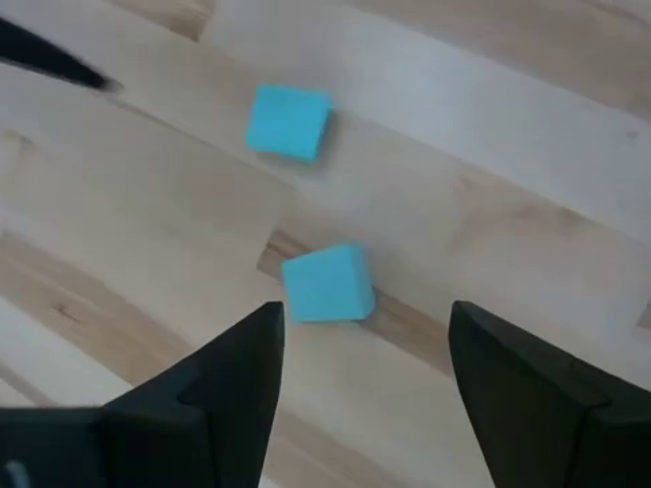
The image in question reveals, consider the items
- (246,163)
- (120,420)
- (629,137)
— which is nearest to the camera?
(120,420)

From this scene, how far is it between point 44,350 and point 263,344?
0.752ft

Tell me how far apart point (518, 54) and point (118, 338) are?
0.24 metres

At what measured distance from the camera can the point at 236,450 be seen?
2.79 inches

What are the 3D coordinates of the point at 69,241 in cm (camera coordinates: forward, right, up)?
(24.6, -14.3, 0.1)

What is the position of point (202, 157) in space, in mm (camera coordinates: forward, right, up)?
(225, -63, 44)

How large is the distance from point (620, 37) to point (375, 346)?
6.55 inches

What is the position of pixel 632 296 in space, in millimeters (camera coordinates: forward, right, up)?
(179, 126, -21)

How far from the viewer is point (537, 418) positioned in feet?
0.23

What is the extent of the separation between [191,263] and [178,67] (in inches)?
4.01

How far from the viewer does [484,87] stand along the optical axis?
192 millimetres

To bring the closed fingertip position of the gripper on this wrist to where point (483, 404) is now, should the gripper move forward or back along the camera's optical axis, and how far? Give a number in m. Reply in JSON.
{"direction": "back", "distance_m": 0.022}

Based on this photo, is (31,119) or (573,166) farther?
(31,119)

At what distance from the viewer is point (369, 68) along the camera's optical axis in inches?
8.04

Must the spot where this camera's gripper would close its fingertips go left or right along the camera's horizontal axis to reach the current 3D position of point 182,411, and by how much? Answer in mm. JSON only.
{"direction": "left", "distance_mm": 29}

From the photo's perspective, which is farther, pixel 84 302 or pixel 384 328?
pixel 84 302

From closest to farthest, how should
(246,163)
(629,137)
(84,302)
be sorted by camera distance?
1. (629,137)
2. (246,163)
3. (84,302)

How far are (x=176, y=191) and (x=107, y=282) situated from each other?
65mm

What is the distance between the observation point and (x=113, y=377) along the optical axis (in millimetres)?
241

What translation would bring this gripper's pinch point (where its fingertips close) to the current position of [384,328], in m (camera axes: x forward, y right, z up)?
(0.095, 0.017, -0.020)

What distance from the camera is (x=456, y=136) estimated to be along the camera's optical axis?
0.20m

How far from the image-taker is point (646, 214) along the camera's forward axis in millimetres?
178

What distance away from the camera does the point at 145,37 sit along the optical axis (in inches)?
9.13

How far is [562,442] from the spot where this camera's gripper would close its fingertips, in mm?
52

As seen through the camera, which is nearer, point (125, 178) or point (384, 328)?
point (384, 328)

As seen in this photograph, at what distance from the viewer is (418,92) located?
7.84 inches

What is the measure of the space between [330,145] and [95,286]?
15.1 cm
